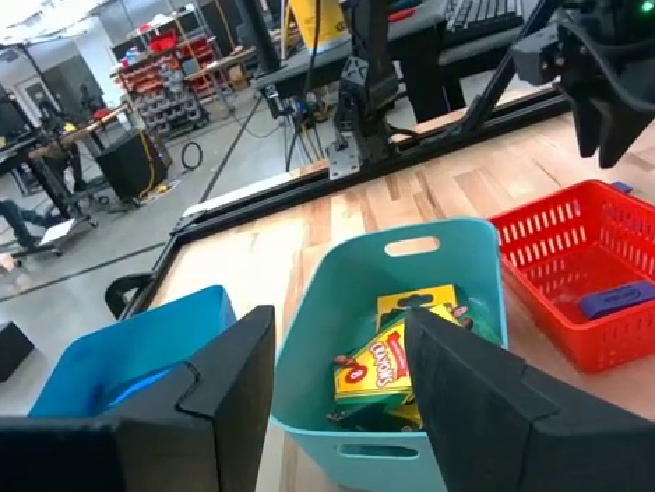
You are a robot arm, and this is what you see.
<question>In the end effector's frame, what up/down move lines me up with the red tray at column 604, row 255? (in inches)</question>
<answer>Down 3.1 in.</answer>
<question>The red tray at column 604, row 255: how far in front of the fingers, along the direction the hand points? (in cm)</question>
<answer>Approximately 24.8 cm.</answer>
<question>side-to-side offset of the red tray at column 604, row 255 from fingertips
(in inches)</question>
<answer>Right 9.5 in.</answer>
